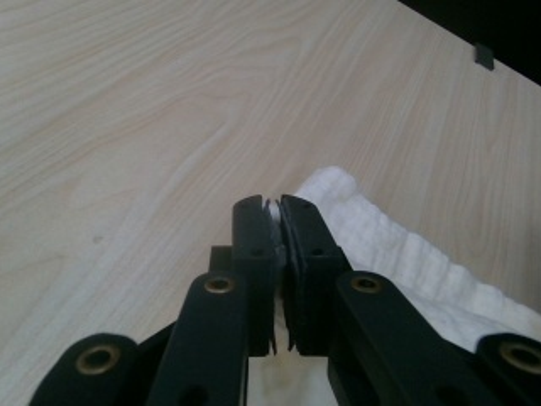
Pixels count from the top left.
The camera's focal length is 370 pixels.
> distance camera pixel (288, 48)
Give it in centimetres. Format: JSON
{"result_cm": 27.6}
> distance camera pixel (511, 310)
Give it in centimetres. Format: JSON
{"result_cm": 18.9}
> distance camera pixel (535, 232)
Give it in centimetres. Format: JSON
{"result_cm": 26.0}
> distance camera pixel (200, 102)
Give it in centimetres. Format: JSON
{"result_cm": 20.8}
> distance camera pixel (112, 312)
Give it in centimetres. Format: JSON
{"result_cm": 12.9}
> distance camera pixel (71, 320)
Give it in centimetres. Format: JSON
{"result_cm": 12.2}
